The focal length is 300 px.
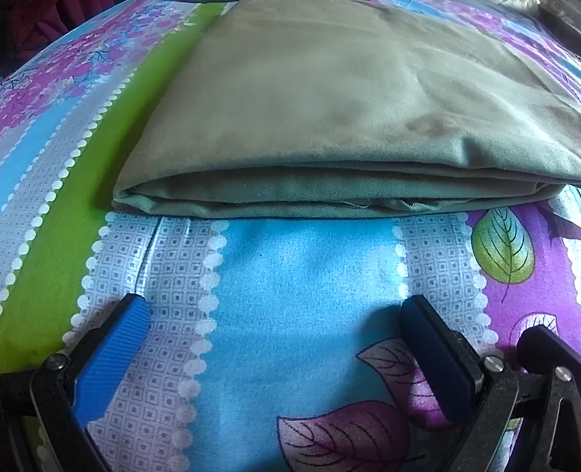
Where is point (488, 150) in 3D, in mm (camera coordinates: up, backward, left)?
(35, -103, -87)

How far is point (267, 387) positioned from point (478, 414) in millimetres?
65

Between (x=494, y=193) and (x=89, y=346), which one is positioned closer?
(x=89, y=346)

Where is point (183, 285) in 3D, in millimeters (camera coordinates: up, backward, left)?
(-19, -106, 41)

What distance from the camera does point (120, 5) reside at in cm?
42.7

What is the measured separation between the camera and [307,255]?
117mm

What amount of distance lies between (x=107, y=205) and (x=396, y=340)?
13.9 centimetres

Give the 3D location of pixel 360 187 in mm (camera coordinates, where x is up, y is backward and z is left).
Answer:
(19, -114, -28)

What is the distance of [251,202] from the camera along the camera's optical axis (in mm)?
120

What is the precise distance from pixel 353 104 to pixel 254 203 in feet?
0.205

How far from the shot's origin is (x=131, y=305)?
0.088 m

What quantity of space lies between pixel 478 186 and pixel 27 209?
0.236 meters

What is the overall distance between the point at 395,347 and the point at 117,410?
0.101 meters

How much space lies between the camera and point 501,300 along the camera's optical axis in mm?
107

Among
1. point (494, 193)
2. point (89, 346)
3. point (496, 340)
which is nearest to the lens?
point (89, 346)

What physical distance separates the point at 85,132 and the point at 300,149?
0.150 m

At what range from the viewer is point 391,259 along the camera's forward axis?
11.8cm

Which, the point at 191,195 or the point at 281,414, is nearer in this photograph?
the point at 281,414

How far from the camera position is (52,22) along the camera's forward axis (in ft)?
1.504

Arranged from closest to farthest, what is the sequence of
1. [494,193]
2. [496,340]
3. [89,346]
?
1. [89,346]
2. [496,340]
3. [494,193]

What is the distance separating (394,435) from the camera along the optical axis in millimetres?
78

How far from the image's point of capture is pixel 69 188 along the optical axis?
124mm
